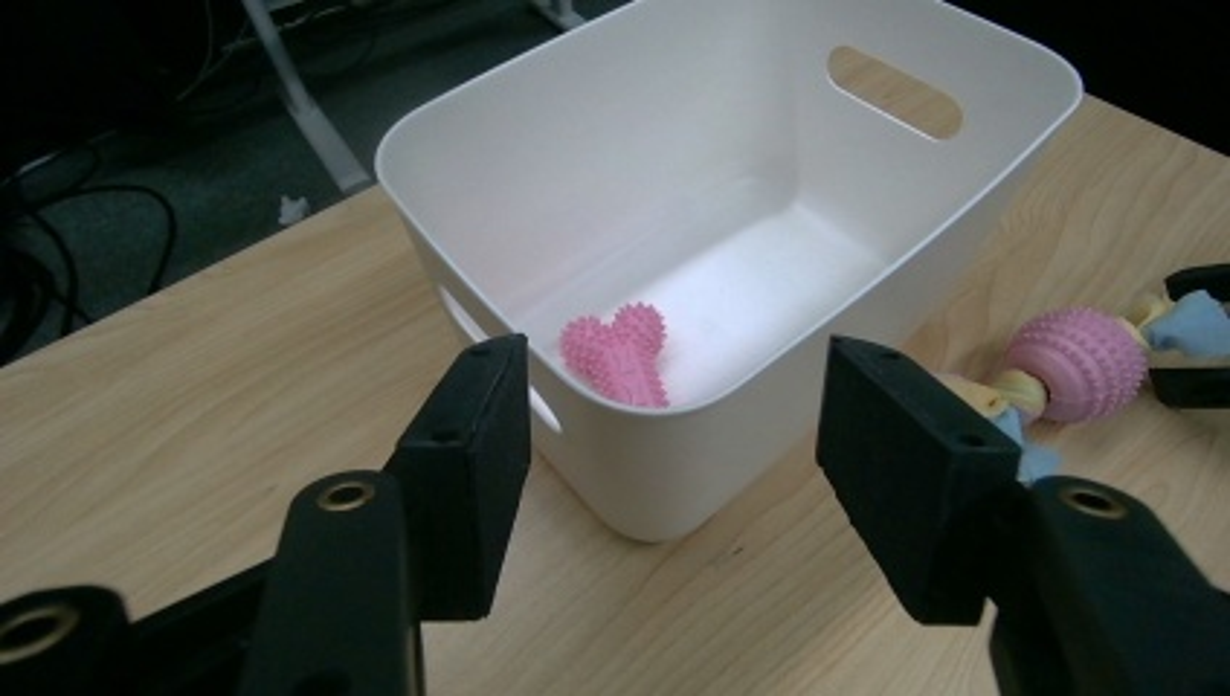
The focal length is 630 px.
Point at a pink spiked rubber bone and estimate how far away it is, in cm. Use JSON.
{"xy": [613, 349], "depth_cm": 32.6}
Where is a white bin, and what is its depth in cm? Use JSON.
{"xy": [654, 166], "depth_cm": 38.0}
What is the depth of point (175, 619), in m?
0.061
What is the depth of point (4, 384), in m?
0.364
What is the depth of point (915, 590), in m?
0.077
